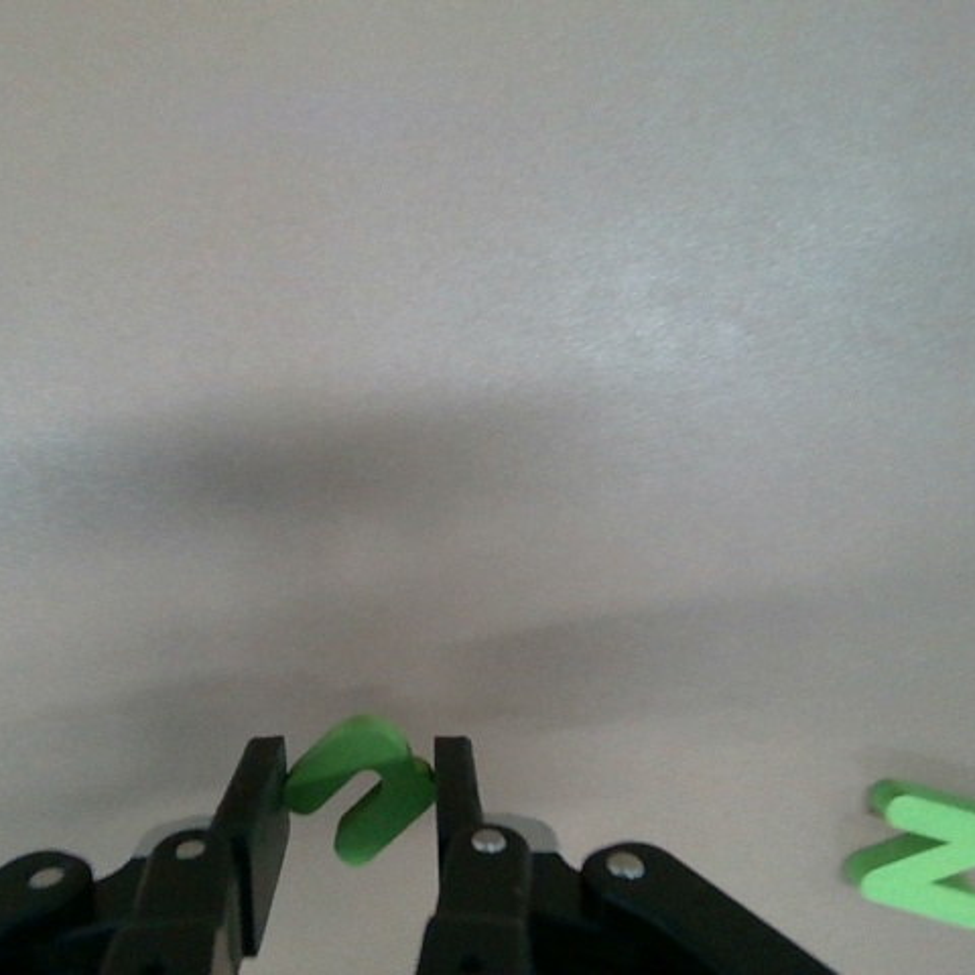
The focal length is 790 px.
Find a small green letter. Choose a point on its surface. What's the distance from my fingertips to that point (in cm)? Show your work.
Where the fingertips would meet: at (358, 777), depth ≈ 16.4 cm
Small green letter: at (368, 803), depth ≈ 14.2 cm
Forward = object depth - fingertip depth = 14.2 - 16.4 = -2.2 cm
Right of the fingertips ≈ 0.3 cm
Down from the fingertips ≈ -0.3 cm
Straight-line distance = sqrt(forward^2 + right^2 + down^2) = sqrt((-2.2)^2 + 0.3^2 + (-0.3)^2) = 2.2 cm
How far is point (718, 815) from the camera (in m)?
0.202
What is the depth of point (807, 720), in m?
0.197
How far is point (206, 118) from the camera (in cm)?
19.1
